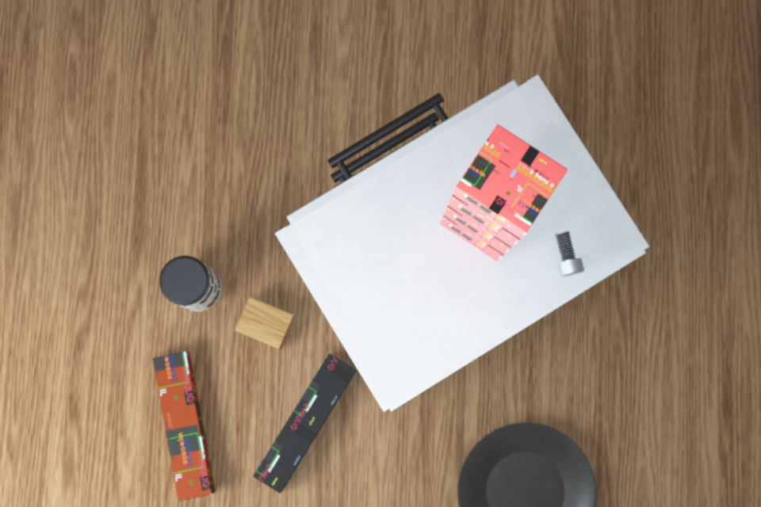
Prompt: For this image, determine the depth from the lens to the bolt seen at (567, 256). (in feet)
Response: About 3.6 ft.

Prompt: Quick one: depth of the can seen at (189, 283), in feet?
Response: About 4.7 ft.

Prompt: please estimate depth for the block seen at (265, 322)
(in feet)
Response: About 5.0 ft.

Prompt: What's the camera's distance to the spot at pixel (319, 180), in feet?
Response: About 5.2 ft.

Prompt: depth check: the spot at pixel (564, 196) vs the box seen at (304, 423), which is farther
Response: The box seen at (304, 423).

